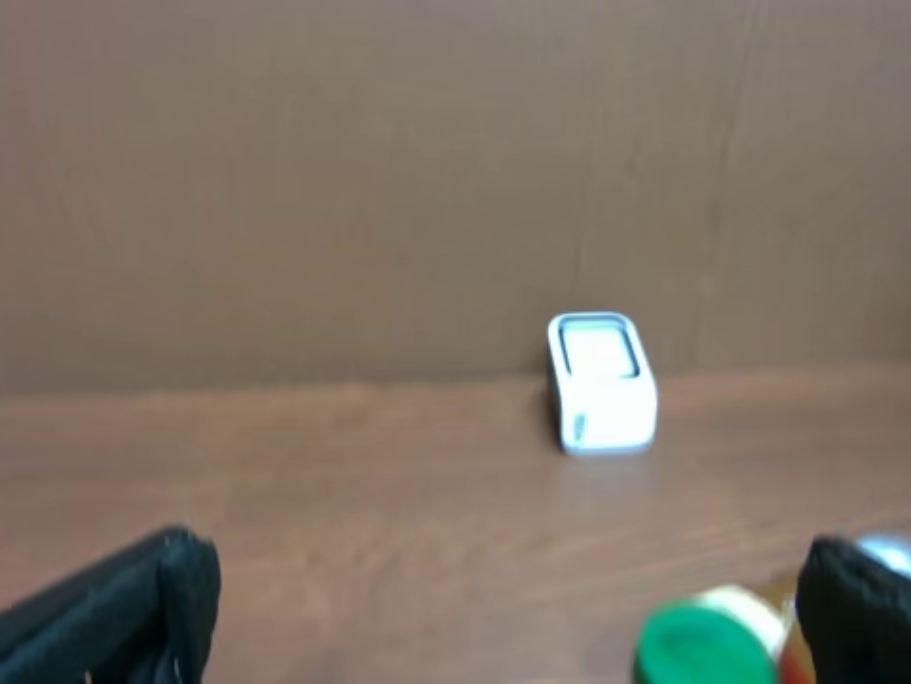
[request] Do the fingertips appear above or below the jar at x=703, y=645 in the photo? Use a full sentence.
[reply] The fingertips appear above the jar at x=703, y=645 in the photo.
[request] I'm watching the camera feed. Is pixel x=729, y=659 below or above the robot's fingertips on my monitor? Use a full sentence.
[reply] In the photo, pixel x=729, y=659 is below the robot's fingertips.
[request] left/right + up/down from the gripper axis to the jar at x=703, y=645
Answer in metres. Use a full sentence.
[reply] The alignment correction needed for the jar at x=703, y=645 in the tool frame is 0.104 m right and 0.202 m down.
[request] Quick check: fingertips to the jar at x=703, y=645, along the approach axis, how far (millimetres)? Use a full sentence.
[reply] Depth-wise, along the approach, the jar at x=703, y=645 lies in front of the fingers by 141 mm.
